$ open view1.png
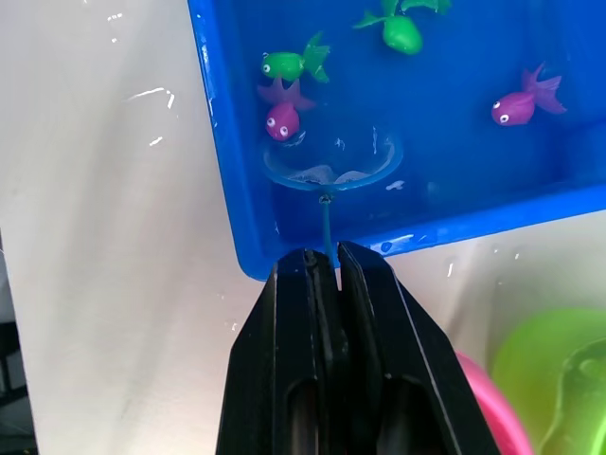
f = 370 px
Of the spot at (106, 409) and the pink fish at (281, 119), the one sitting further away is the spot at (106, 409).
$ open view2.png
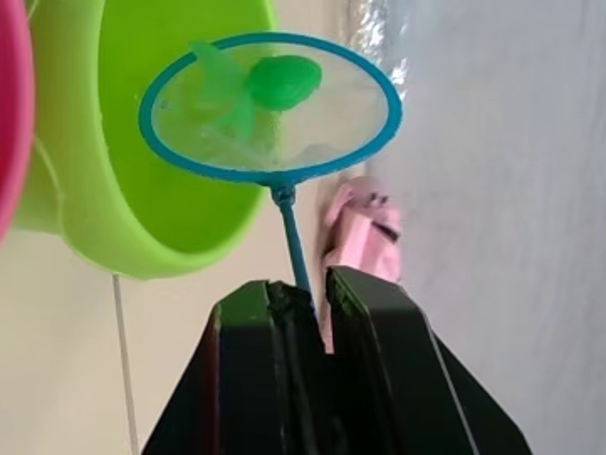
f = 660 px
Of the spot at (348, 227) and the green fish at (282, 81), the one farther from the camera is the spot at (348, 227).
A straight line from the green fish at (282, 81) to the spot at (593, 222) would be 57.7 cm long.
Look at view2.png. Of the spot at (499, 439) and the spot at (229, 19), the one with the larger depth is the spot at (229, 19).
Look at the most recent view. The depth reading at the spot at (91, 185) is 17.0 cm.
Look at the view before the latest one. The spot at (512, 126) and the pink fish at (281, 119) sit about 12.9 cm from each other.
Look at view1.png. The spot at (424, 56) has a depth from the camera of 20.9 cm.
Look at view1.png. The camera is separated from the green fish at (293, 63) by 19.5 cm.
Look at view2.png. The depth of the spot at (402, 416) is 6.1 cm.
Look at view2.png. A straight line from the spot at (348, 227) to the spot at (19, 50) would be 48.6 cm long.
